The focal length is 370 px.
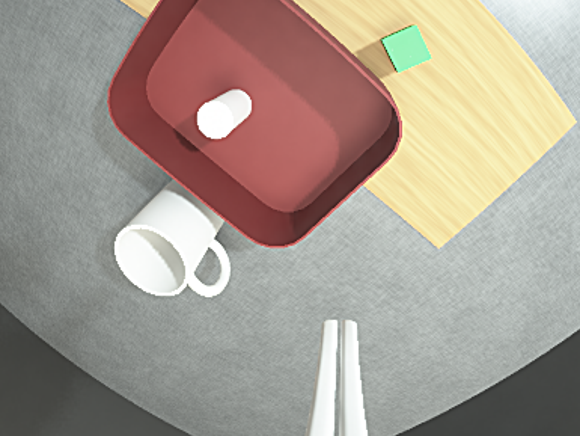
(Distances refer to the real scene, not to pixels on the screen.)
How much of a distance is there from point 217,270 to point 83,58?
0.29 metres

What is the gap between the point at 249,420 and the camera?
605 millimetres

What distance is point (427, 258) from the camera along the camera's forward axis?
0.38 meters

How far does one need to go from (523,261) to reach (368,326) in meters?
0.21

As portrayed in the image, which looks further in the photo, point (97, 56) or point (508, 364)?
point (508, 364)

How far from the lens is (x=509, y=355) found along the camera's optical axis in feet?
1.43

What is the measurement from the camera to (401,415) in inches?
21.12

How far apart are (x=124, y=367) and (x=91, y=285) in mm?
192

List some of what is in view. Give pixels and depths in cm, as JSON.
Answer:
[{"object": "bin", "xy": [290, 92], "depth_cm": 31.5}, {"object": "mug", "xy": [158, 255], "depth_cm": 36.0}, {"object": "cylinder", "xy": [223, 113], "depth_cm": 27.8}, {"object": "block", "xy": [406, 49], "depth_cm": 25.5}]

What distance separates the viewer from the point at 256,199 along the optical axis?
0.37 metres

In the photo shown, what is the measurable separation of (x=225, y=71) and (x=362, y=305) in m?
0.30

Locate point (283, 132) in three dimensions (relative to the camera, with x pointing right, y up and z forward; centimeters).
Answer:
(-0.6, 7.9, 33.4)

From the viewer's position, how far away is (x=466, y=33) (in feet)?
0.86

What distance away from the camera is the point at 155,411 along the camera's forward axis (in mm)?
656

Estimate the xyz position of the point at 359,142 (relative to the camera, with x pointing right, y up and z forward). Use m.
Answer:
(0.062, 0.069, 0.326)

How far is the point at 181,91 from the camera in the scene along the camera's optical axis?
0.33 meters
